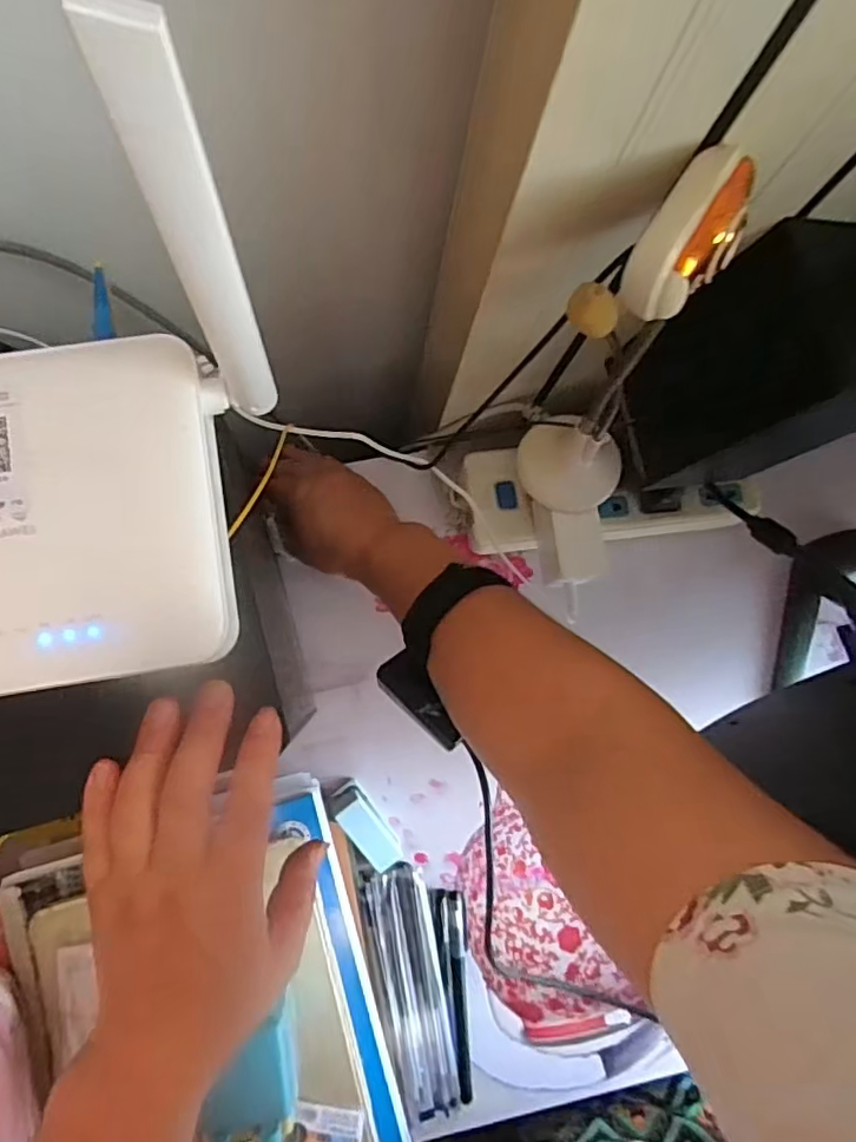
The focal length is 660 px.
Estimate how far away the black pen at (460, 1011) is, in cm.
48.6
